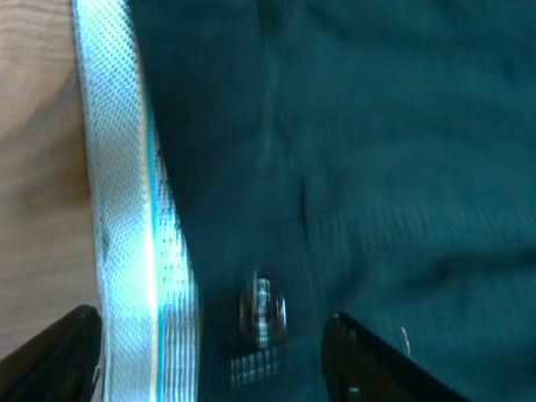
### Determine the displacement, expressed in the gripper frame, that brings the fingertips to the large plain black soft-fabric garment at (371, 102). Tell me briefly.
58 mm right, 41 mm up and 68 mm forward.

